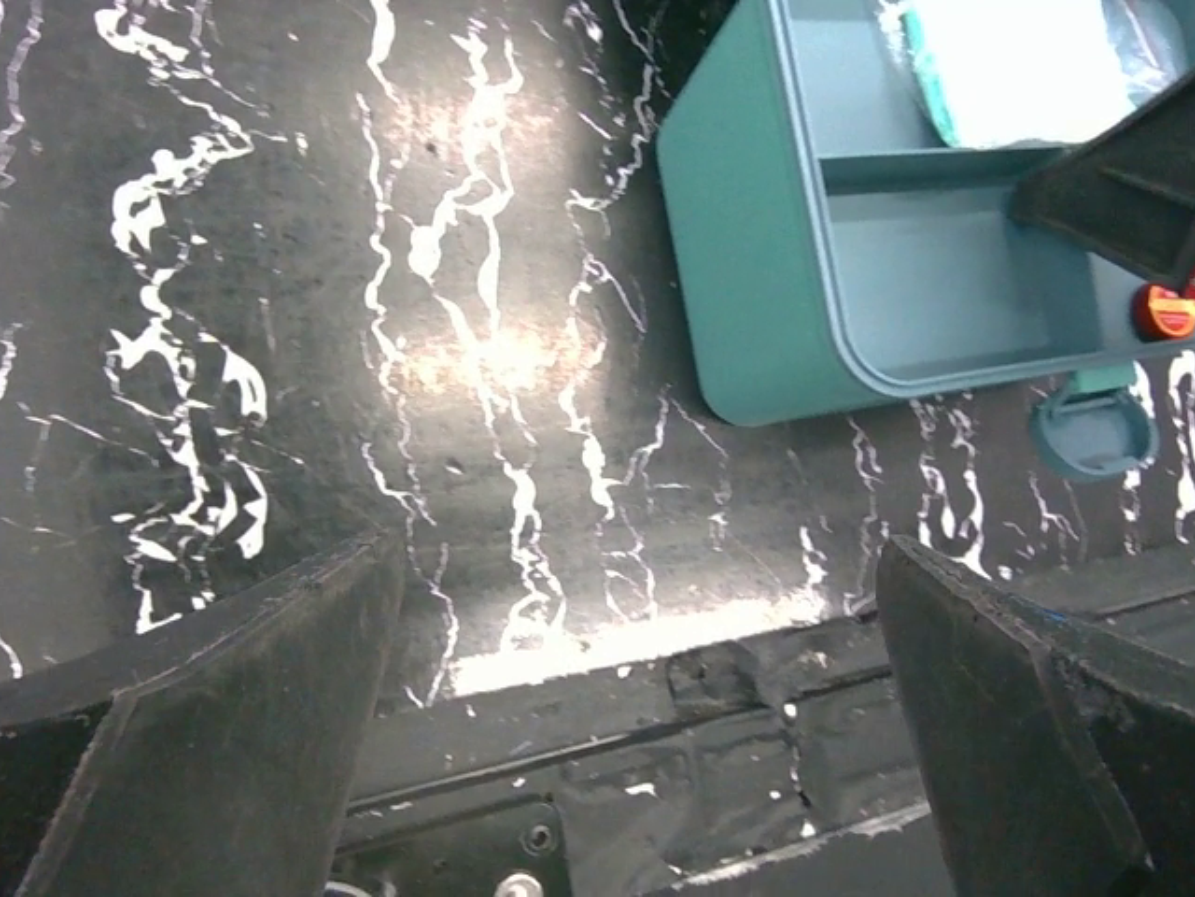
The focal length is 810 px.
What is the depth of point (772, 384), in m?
0.293
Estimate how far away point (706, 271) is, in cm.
32.3
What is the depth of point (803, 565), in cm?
37.6
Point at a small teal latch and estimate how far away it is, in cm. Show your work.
Location: (1095, 430)
Edges: (1073, 373), (1111, 477)
Apparent size = sqrt((1111 - 1073)^2 + (477 - 373)^2) = 111 px
Physical size: about 4.0 cm
Distance = focal length * physical size / apparent size = 810 * 4.0 / 111 = 29.2 cm
